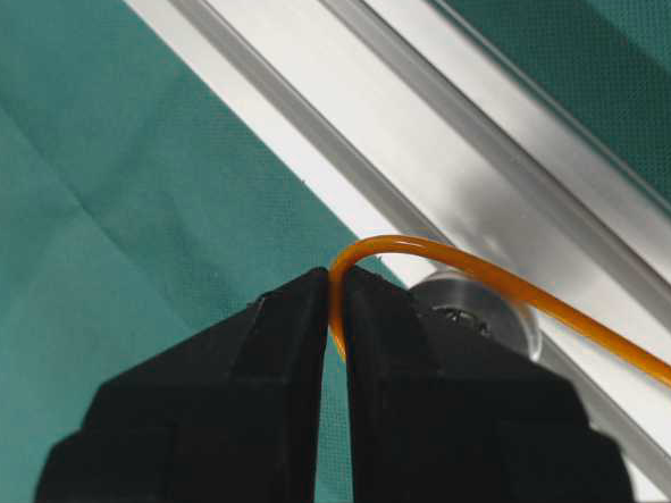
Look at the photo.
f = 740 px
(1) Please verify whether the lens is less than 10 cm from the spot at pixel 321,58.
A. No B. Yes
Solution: A.
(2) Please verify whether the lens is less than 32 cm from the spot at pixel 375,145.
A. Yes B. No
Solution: A.
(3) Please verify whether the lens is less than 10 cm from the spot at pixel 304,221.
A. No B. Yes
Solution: A.
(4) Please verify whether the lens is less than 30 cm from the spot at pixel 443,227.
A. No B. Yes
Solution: B.
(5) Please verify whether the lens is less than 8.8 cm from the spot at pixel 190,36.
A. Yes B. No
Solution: B.
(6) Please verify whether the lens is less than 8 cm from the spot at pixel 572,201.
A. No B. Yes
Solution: A.
